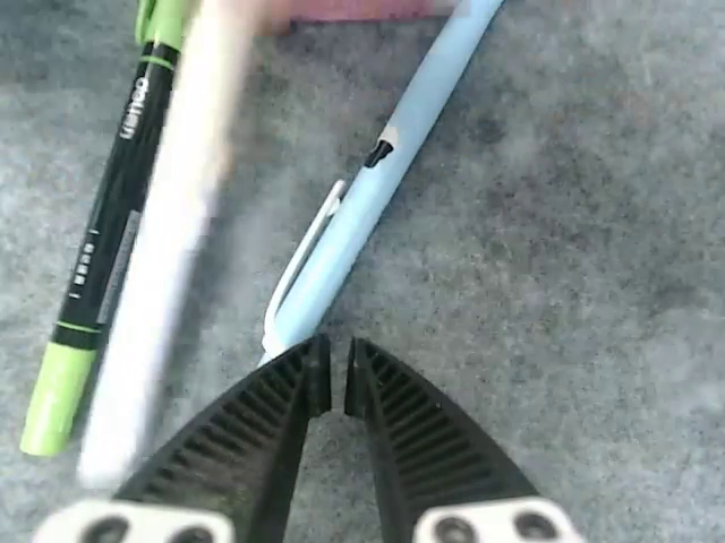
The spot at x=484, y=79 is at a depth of 14.5 cm.
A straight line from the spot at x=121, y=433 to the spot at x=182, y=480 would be 5.3 cm long.
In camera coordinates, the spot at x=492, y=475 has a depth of 8.4 cm.
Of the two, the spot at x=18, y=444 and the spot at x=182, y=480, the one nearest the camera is the spot at x=182, y=480.
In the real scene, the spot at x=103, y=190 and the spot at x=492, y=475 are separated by 10.3 cm, point to point.
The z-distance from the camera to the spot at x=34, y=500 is 12.3 cm.
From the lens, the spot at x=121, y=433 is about 12.4 cm away.
